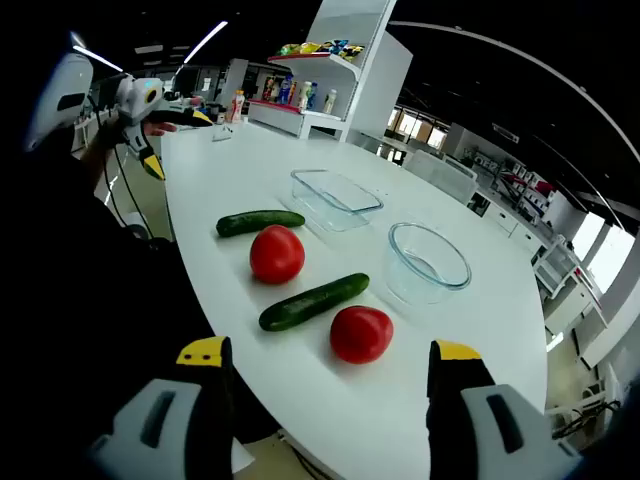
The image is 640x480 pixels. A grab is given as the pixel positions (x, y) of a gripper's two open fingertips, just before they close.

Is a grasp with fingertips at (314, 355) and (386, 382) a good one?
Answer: No

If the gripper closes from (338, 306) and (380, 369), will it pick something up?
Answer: Yes

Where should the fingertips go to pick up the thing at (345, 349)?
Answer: [[326, 313], [388, 360]]

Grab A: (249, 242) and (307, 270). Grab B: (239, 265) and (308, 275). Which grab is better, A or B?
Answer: A

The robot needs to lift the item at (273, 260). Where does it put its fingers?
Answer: [[242, 252], [311, 262]]

